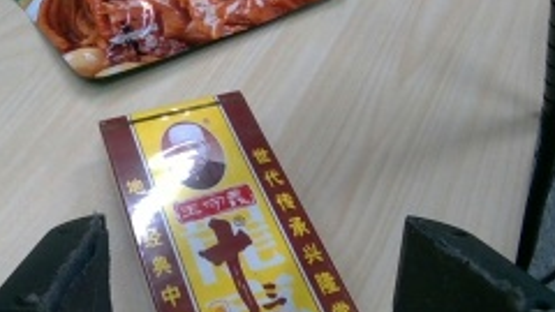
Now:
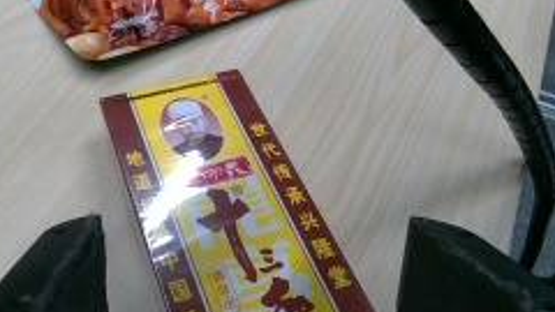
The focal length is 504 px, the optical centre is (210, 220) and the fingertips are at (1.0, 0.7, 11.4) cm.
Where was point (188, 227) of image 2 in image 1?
[190, 260]
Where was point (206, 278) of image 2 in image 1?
out of view
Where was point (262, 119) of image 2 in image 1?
[264, 144]
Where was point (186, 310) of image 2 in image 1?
out of view
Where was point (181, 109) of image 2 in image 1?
[182, 134]
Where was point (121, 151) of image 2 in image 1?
[121, 178]
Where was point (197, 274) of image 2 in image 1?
[199, 310]
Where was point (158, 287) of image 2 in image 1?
out of view
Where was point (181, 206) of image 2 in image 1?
[183, 238]
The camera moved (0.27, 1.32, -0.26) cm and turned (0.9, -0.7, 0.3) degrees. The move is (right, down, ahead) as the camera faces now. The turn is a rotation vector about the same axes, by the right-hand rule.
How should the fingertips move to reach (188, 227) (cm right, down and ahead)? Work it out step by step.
In image 1: (190, 260)
Lens distortion: small
Corrected for the turn = (190, 260) rotated by (-0.9, 0.7, -0.3) degrees = (196, 268)
Disparity in y = 268 − 227 = 41 px
Pixels from centre = 268 − 220 = 48 px
Depth = (focal length × move down − pixels from centre × move ahead) / disparity = (504 × 1.32 − 48 × (-0.26)) / 41 = (665.28 − (-12.48)) / 41 = 677.76 / 41 = 16.5 cm
Right of the camera = (x − centre x) × depth / focal length = (188 − 210) × 16.5 / 504 = -0.7 cm
Down from the camera = (y − centre y) × depth / focal length = (227 − 220) × 16.5 / 504 = 0.2 cm
From the fingertips = (right, down, depth) − fingertips = (-0.7, 0.2, 16.5) − (1.0, 0.7, 11.4) = (-1.7, -0.5, 5.1) cm
If I closed now, would that point be between the fingertips? no
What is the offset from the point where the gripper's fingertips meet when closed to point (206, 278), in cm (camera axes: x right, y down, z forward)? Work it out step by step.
In image 1: out of view, so can't triangulate
Estimated depth ≈ 15.3 cm
Right of the camera = (x − centre x) × depth / focal length = (206 − 210) × 15.3 / 504 = -0.1 cm
Down from the camera = (y − centre y) × depth / focal length = (278 − 220) × 15.3 / 504 = 1.8 cm
From the fingertips = (right, down, depth) − fingertips = (-0.1, 1.8, 15.3) − (1.0, 0.7, 11.4) = (-1.1, 1.1, 3.9) cm
If I closed now, would that point be between the fingertips? no
